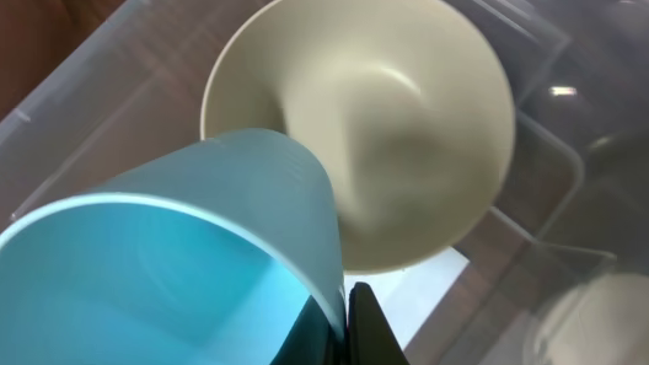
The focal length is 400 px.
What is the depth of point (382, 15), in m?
0.243
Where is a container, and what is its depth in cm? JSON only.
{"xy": [613, 204], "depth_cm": 27.6}
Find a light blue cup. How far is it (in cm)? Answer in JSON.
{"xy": [143, 286], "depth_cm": 12.8}
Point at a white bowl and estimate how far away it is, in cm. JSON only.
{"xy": [357, 68], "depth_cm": 27.7}
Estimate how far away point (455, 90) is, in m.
0.241
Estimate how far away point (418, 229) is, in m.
0.237
